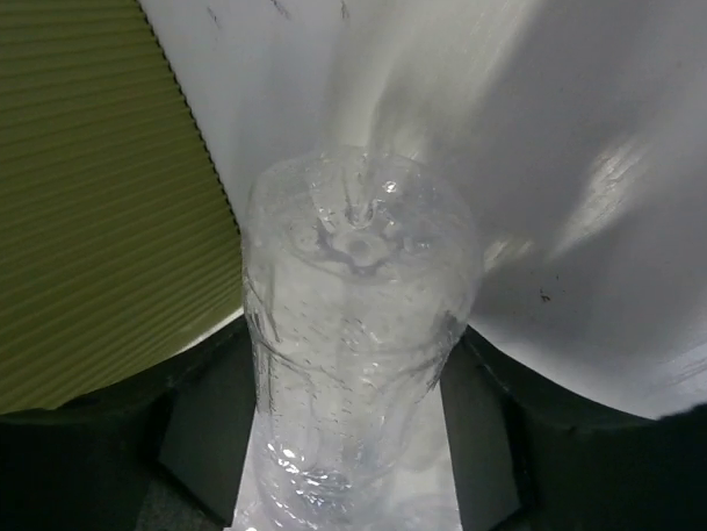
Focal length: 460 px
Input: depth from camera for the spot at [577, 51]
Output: About 9.2 centimeters.
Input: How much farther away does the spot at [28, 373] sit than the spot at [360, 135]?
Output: About 2.2 centimeters.
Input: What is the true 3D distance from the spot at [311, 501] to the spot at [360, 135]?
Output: About 14.7 centimeters.
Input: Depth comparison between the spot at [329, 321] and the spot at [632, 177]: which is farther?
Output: The spot at [329, 321].
